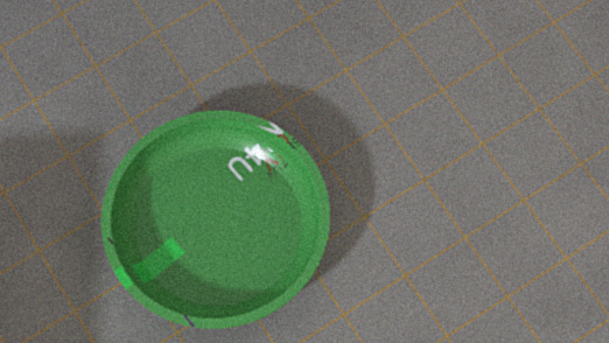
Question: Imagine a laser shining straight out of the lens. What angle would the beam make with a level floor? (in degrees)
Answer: 70

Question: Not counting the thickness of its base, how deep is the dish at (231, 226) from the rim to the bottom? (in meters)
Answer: 0.007

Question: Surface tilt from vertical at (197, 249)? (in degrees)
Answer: 90

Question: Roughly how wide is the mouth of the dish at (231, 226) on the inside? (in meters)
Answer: 0.047

